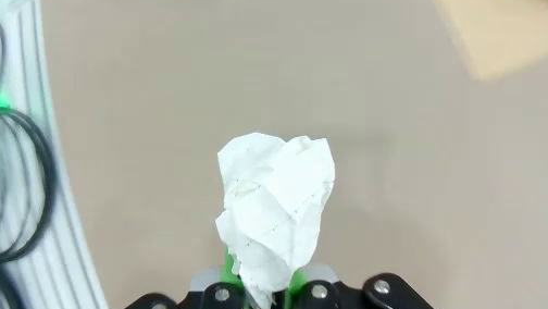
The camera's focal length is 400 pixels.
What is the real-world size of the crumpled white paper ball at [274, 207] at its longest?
That's around 5.2 centimeters.
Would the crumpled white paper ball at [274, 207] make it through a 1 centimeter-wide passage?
no
